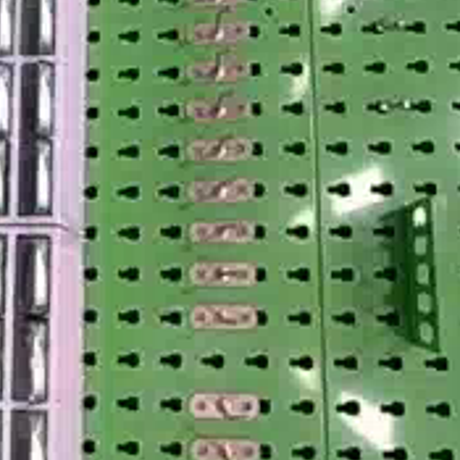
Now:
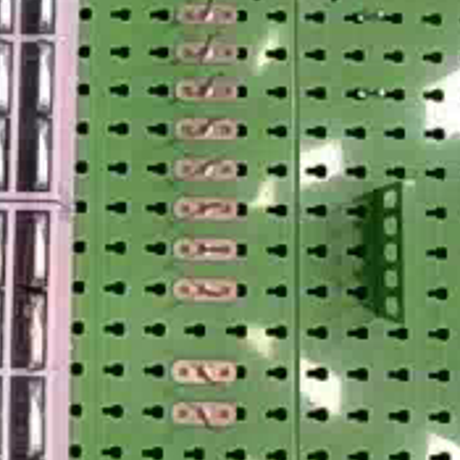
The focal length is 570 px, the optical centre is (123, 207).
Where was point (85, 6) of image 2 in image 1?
[92, 30]
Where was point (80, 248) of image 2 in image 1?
[91, 275]
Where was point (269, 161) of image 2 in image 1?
[287, 180]
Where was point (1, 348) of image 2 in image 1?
[1, 379]
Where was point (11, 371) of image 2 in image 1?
[12, 405]
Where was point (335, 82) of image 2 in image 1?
[355, 96]
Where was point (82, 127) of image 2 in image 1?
[92, 151]
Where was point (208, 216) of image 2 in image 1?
[225, 240]
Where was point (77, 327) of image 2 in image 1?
[88, 358]
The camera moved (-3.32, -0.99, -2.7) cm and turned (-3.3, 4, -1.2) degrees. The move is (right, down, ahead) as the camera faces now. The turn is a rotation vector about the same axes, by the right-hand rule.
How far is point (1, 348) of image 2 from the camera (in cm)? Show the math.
In image 1: (1, 379)
Lens distortion: small
Without the rotation = (1, 379) rotated by (3.3, -4, 1.2) degrees = (-42, 343)
Parallax in x = -42 - 1 = -43 px
Pixels from centre = -42 - 123 = -165 px
Depth = (focal length * move right - pixels from centre * move ahead) / parallax = (570 * (-3.32) - (-165) * (-2.7)) / (-43) = (-1892.4 - 445.5) / (-43) = -2337.9 / (-43) = 54.4 cm
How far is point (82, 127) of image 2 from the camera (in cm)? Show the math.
In image 1: (92, 151)
Lens distortion: small
Without the rotation = (92, 151) rotated by (3.3, -4, 1.2) degrees = (53, 116)
Parallax in x = 53 - 82 = -29 px
Pixels from centre = 53 - 123 = -70 px
Depth = (focal length * move right - pixels from centre * move ahead) / parallax = (570 * (-3.32) - (-70) * (-2.7)) / (-29) = (-1892.4 - 189) / (-29) = -2081.4 / (-29) = 71.8 cm
